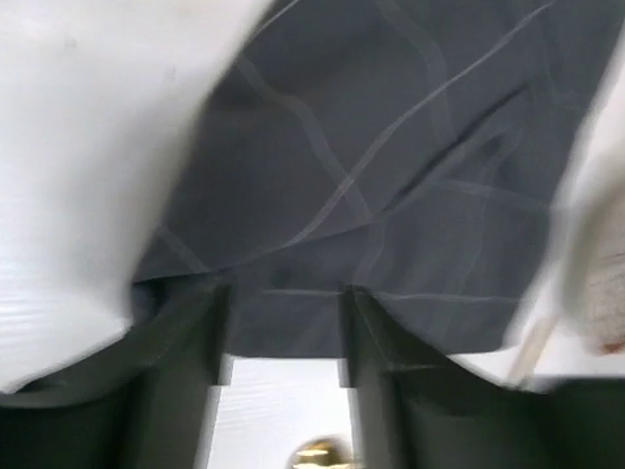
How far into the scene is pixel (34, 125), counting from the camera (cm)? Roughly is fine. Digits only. 21
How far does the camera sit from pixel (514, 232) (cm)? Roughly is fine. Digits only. 42
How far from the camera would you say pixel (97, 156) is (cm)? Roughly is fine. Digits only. 23
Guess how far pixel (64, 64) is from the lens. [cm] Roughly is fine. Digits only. 21
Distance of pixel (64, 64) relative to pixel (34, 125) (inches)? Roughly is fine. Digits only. 1
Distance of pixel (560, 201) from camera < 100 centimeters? yes
